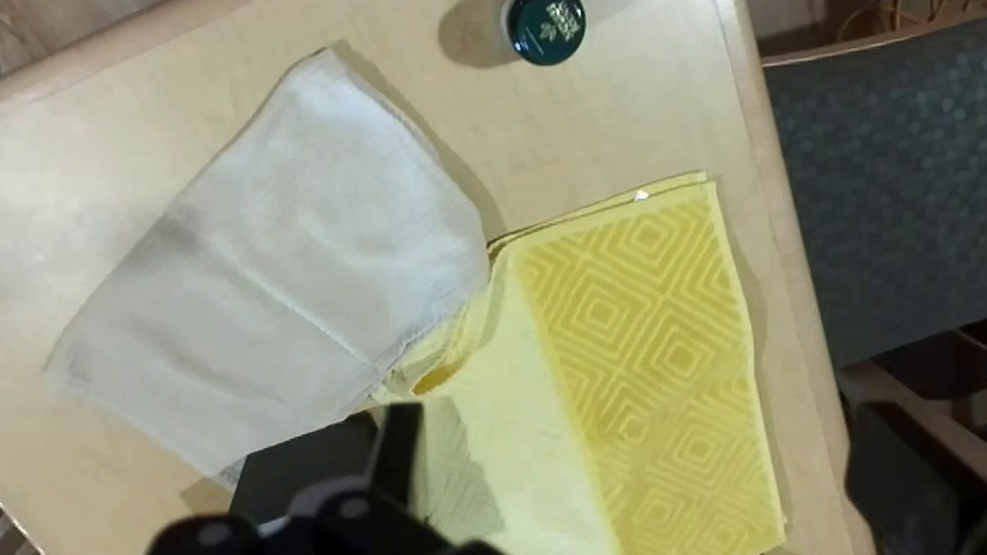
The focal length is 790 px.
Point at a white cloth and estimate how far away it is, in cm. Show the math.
Pixel: (307, 260)
Edges: (175, 200), (378, 381)
Size in pixels = sqrt((378 - 175)^2 + (381 - 200)^2) = 272 px
Physical size ≈ 21.5 cm
Depth = focal length * physical size / size in pixels = 790 * 21.5 / 272 = 62.4 cm
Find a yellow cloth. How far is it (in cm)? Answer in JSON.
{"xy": [583, 384], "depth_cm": 69.4}
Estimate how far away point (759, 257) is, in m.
0.66
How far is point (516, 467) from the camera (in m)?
0.73
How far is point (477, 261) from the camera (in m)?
0.61
